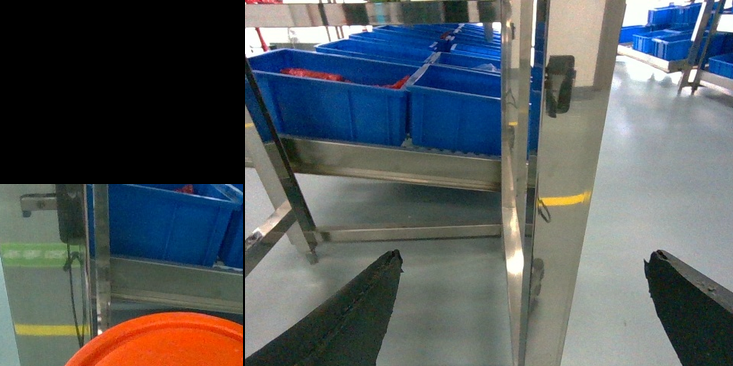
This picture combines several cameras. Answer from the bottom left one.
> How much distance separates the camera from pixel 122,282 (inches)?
32.9
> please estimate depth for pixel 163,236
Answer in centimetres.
84.6
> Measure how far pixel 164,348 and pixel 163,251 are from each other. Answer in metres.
0.801
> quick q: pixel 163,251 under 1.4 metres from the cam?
yes
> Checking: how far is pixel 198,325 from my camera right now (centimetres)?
7.0
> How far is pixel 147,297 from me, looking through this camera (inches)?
33.7
